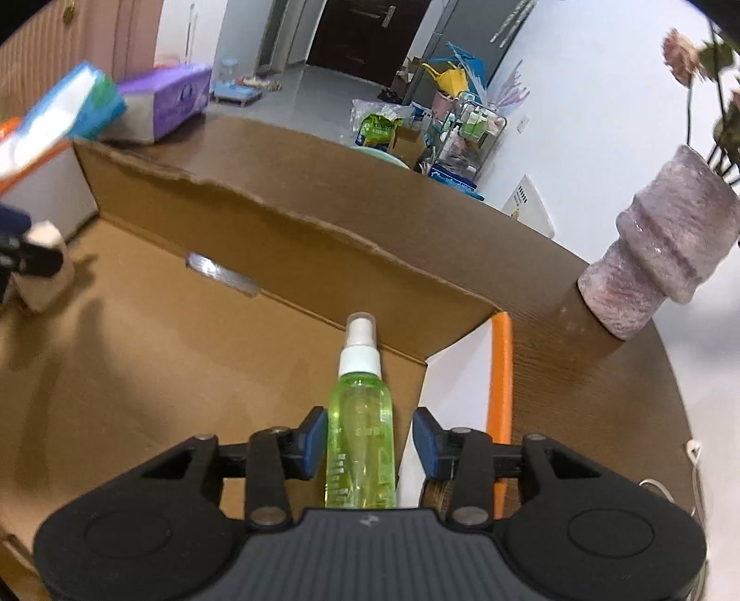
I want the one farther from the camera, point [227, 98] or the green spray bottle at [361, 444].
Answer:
Point [227, 98]
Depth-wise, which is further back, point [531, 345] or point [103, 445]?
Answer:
Point [531, 345]
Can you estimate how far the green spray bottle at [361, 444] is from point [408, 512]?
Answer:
~7.6 cm
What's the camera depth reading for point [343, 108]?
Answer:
~262.1 cm
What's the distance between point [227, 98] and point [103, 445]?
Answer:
~287.5 cm
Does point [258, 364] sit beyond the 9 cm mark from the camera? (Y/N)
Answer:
Y
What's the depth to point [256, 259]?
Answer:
~19.6 cm
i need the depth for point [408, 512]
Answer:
~5.8 cm
